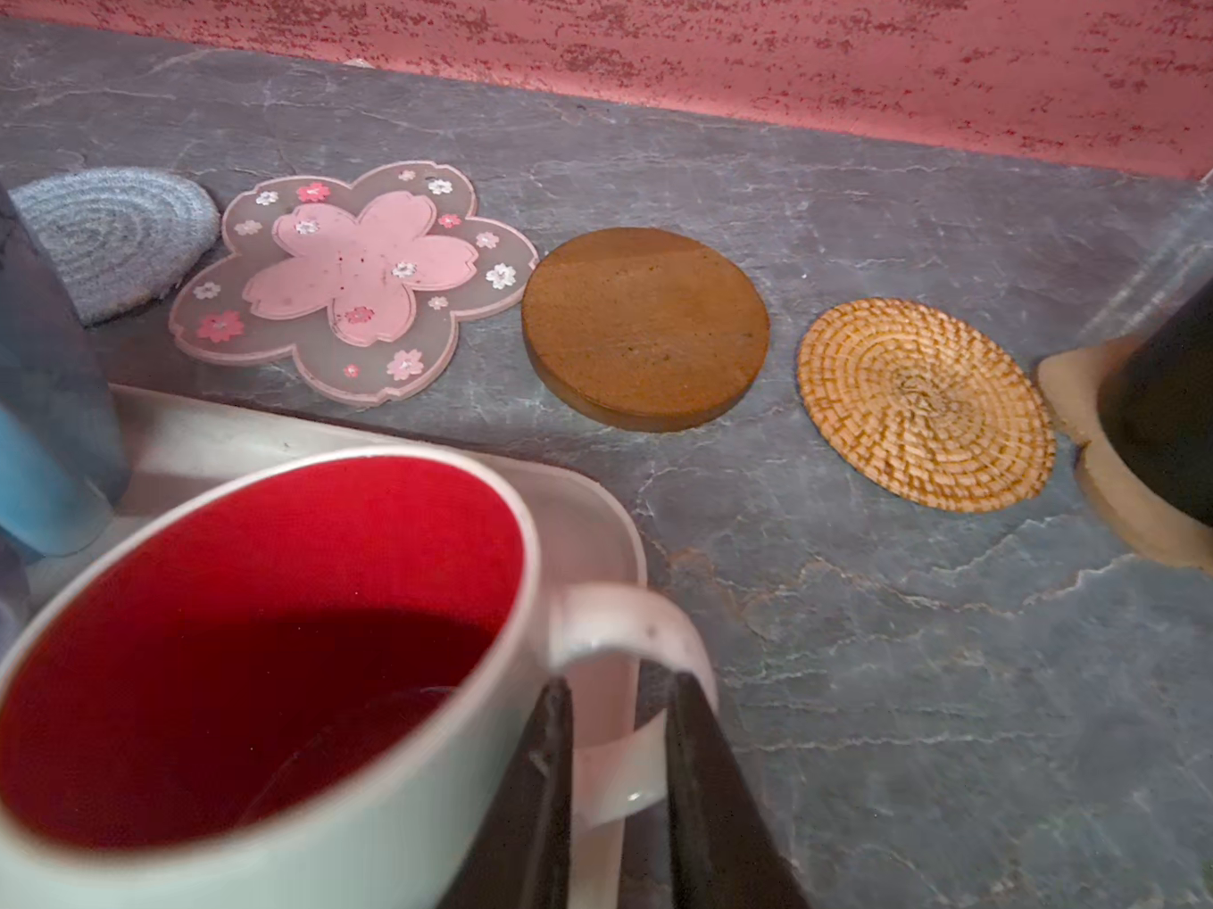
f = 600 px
Would the woven wicker disc at (920,400) have to move rightward in the picture to reach its centre? Answer in JSON.
Answer: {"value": "no"}
Name the side of the brown disc at (647,318) where the woven wicker disc at (920,400) isn't, right or left. Answer in JSON.
Answer: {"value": "left"}
